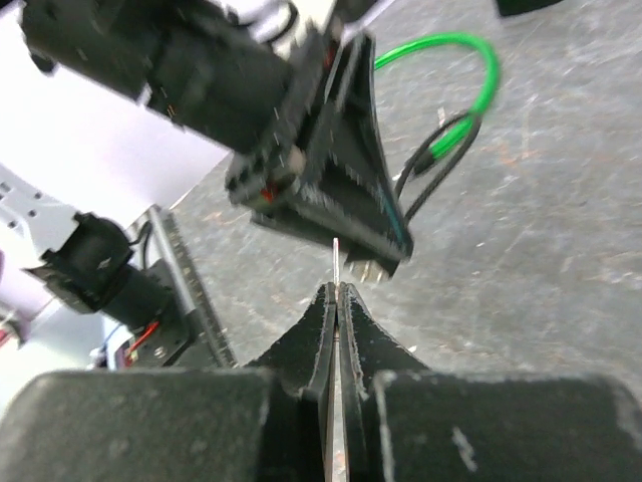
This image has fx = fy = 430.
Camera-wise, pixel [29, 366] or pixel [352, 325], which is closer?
pixel [352, 325]
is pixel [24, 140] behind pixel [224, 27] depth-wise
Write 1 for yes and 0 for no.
1
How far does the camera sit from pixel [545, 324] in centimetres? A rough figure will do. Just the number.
26
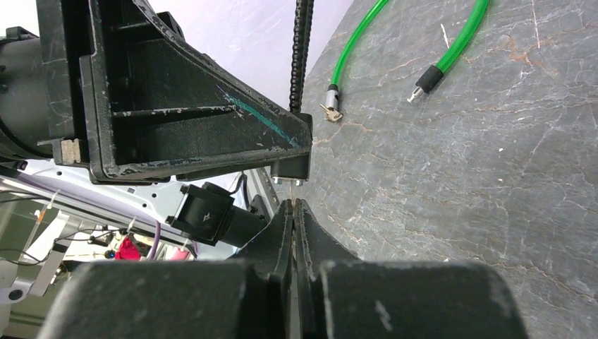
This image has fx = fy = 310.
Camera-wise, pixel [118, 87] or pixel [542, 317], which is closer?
pixel [118, 87]
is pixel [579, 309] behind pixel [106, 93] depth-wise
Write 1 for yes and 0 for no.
1
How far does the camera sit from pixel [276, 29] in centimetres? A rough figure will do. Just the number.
70
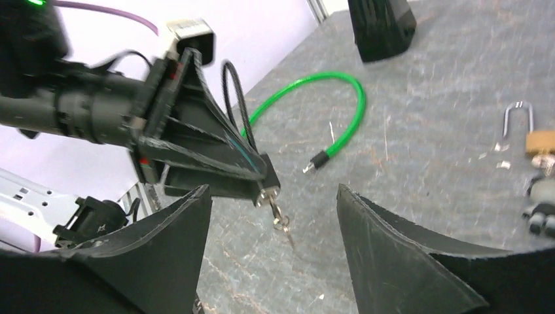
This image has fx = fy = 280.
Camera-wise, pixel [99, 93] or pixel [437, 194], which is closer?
pixel [99, 93]
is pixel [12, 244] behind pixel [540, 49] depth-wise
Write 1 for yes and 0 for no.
1
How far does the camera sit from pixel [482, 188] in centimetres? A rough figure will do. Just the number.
28
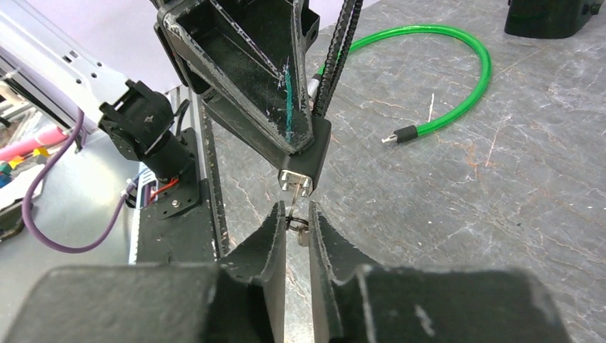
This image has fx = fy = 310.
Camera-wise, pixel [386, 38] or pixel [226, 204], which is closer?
pixel [226, 204]
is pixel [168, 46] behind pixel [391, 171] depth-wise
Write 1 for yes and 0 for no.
0
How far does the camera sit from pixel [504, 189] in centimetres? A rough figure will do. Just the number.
31
